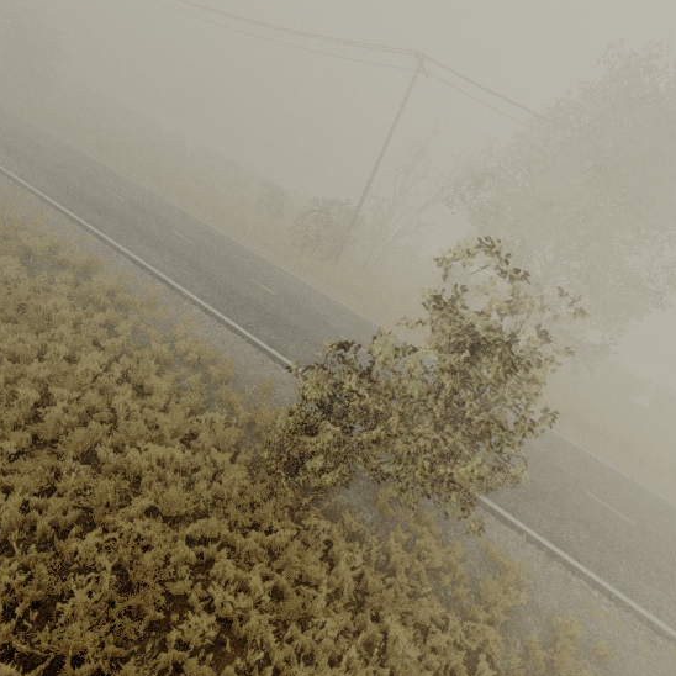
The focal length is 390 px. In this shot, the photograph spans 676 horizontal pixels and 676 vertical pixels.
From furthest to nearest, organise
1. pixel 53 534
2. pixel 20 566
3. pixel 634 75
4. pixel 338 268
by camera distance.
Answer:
pixel 338 268 → pixel 634 75 → pixel 53 534 → pixel 20 566

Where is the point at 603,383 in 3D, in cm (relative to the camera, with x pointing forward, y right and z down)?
(2564, 1712, 292)

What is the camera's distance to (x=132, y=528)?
6.68m

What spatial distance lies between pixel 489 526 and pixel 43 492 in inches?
387

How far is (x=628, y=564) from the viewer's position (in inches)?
417

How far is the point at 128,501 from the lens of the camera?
7.19 m

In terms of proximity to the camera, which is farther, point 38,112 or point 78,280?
point 38,112

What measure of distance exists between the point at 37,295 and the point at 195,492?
7.77 m

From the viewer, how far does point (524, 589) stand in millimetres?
8210

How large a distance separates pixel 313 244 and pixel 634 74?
16.7 metres

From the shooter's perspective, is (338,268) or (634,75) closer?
(634,75)

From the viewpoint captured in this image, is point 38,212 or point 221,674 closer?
point 221,674

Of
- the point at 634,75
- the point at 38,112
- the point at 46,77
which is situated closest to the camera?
the point at 634,75

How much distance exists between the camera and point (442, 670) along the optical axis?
6655mm

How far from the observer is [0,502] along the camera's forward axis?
19.4 ft

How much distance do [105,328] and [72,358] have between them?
1160 millimetres

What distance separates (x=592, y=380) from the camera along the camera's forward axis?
83.9 ft

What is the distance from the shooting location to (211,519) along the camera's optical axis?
6965 mm

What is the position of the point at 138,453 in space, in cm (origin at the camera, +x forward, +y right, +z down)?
(750, -383, 222)
